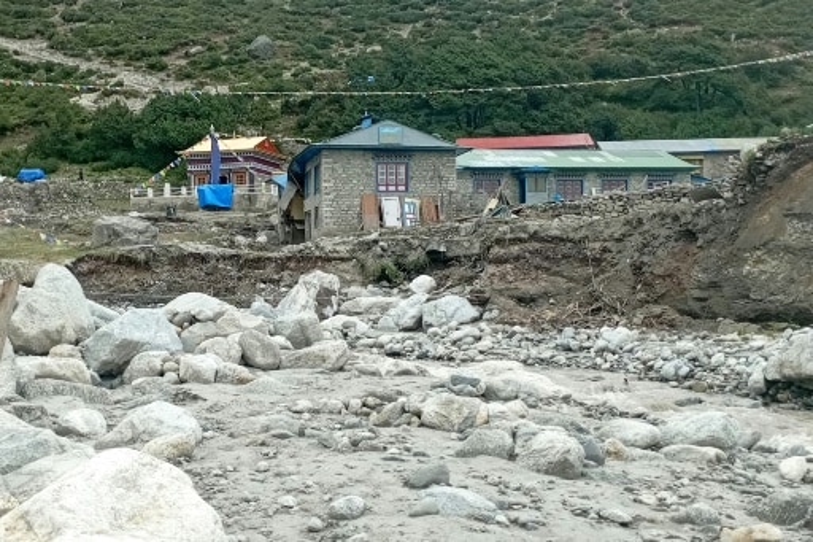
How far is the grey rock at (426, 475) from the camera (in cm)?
611.3
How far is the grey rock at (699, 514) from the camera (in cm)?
588.3
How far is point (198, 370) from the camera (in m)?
10.10
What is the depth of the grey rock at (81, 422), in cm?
759.8
